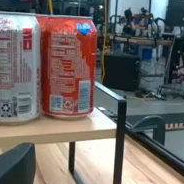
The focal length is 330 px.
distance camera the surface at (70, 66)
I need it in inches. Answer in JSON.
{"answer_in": 14.7}
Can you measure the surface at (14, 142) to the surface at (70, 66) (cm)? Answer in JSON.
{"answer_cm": 10.5}
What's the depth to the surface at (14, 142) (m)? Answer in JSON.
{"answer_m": 0.338}
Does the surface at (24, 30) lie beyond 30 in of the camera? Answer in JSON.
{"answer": false}
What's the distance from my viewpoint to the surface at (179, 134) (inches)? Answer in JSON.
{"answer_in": 128.5}
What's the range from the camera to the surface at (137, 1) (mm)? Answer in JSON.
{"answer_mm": 5251}
